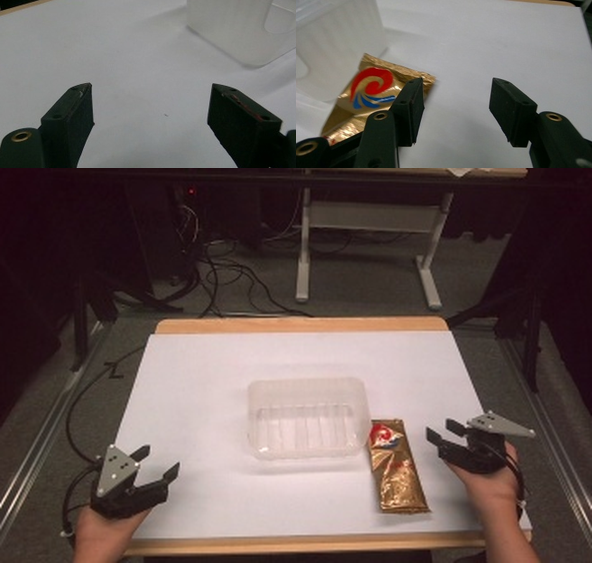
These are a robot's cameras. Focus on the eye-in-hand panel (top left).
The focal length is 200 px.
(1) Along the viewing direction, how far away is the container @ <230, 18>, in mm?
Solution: around 225 mm
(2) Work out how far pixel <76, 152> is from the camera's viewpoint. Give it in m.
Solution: around 0.076 m
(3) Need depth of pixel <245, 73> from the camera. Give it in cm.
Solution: around 23.7 cm
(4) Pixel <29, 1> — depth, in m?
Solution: around 1.457 m
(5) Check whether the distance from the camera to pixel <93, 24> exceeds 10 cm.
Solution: yep
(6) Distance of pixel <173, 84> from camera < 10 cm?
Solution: nope
